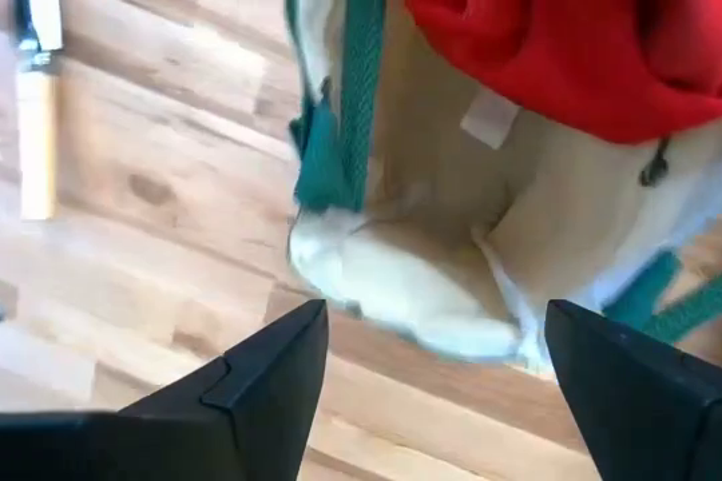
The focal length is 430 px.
lateral gap from the fingertips to the wooden-handled trowel at pixel <35, 38>	Left: 24.0cm
fingertips to the bag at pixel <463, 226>	16.2cm
gripper-frame vertical shift to the wooden-handled trowel at pixel <35, 38>	Up: 8.0cm
the wooden-handled trowel at pixel <35, 38> distance along gripper axis	19.7cm
